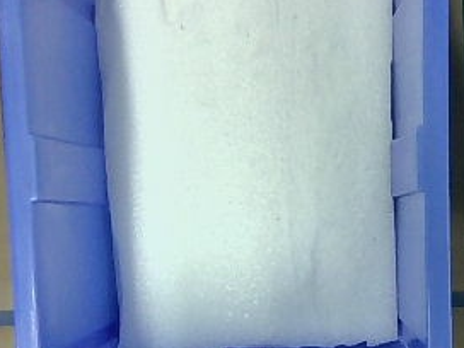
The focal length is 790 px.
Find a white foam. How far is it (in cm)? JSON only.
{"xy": [246, 17], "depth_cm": 46.0}
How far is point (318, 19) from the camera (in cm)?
46.1
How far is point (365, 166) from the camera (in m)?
0.47
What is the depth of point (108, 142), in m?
0.46
